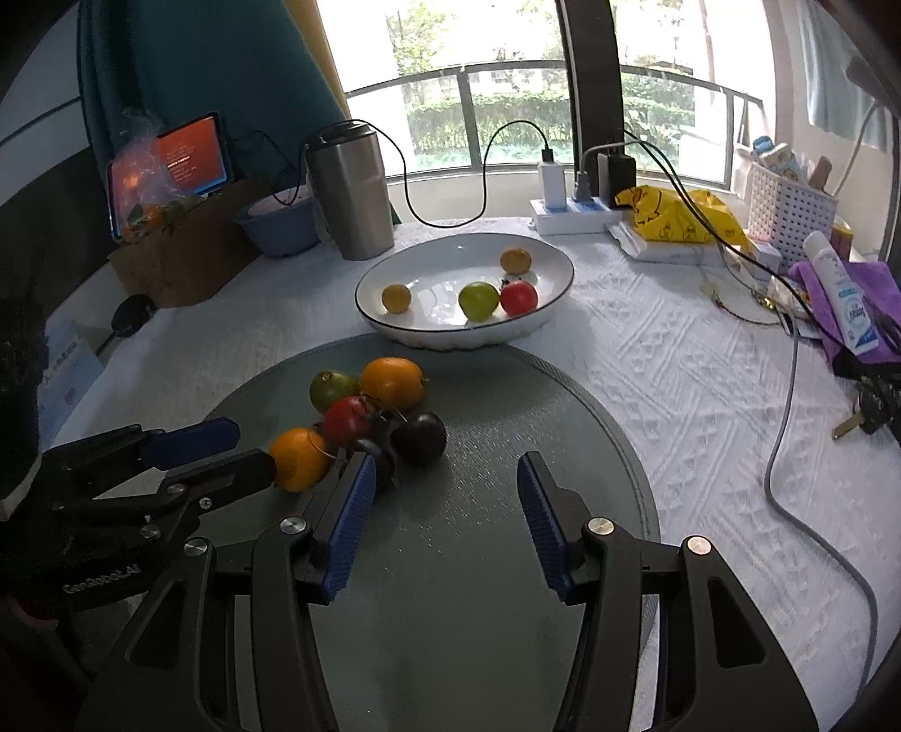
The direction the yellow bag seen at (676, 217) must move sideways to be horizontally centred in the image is left.
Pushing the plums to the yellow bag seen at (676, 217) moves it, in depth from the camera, farther
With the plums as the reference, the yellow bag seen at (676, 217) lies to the right in the picture.
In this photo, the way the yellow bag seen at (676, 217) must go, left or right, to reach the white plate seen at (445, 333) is left.
